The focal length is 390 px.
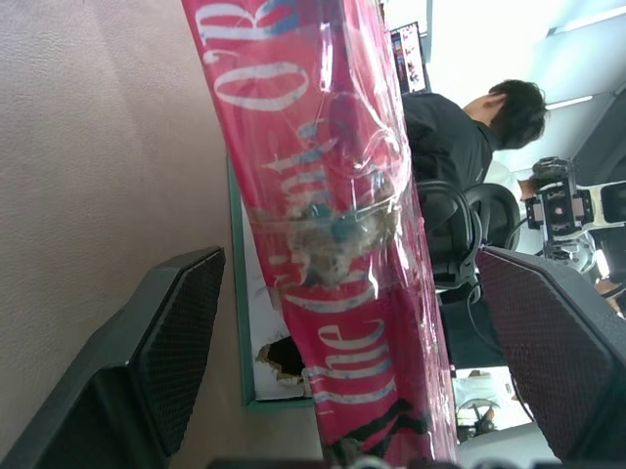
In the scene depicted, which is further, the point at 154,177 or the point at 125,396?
the point at 154,177

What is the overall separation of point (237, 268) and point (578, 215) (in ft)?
1.25

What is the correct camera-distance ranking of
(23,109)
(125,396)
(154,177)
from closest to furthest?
(125,396) → (23,109) → (154,177)

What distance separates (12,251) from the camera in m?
0.07

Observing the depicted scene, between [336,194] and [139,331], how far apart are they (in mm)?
41

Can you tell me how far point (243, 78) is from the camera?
2.65 inches

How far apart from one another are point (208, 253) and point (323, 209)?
0.116 ft

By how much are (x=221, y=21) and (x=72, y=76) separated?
0.169ft

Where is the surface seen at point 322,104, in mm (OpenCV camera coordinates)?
(2, -23, 67)

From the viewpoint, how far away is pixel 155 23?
0.13 metres

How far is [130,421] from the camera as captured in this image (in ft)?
0.20

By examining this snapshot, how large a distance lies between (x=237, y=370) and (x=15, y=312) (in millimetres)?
62

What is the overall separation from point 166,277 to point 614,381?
0.260ft

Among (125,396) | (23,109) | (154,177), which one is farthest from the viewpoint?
(154,177)

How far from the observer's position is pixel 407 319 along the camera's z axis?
7.5 cm

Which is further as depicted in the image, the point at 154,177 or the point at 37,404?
the point at 154,177

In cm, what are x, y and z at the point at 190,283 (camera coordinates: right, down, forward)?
(-2.5, 1.0, 8.0)

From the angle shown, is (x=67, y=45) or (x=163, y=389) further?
(x=67, y=45)

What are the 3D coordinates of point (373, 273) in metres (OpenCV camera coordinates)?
(0.011, 0.007, 0.071)

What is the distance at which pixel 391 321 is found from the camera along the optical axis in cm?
7.4

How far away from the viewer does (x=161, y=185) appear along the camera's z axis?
113 millimetres

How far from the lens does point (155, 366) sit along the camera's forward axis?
64 millimetres

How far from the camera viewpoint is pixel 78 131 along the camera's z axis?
9.2 centimetres
